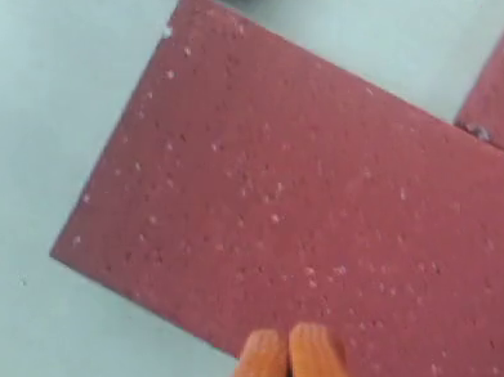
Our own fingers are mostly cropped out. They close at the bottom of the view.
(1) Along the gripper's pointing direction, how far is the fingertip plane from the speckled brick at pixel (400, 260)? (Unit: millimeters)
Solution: 114 millimeters.
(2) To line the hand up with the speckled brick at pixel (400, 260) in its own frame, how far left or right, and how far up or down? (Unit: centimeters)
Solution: 4.1 centimeters to the right and 3.0 centimeters down.
